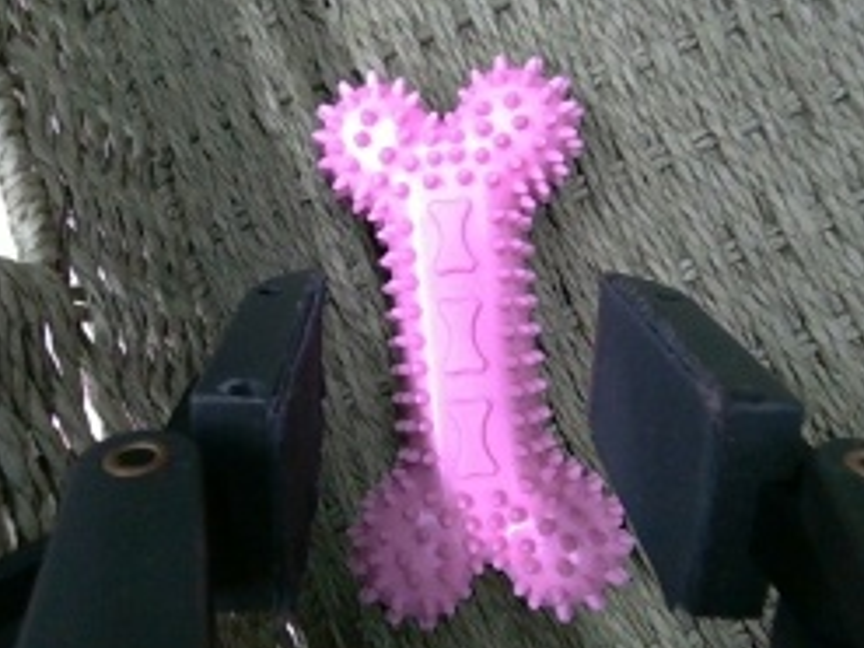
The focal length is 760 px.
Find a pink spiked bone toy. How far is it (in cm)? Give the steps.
Location: (484, 499)
Endpoints: (455, 110), (492, 560)
Span in the image = √((492 - 455)² + (560 - 110)²) = 452 px
Actual span ≈ 9.1 cm
Depth = focal length × actual span / span in the image = 760 × 9.1 / 452 = 15.3 cm
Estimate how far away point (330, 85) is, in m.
0.192
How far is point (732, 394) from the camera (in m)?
0.071
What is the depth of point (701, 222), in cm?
17.6
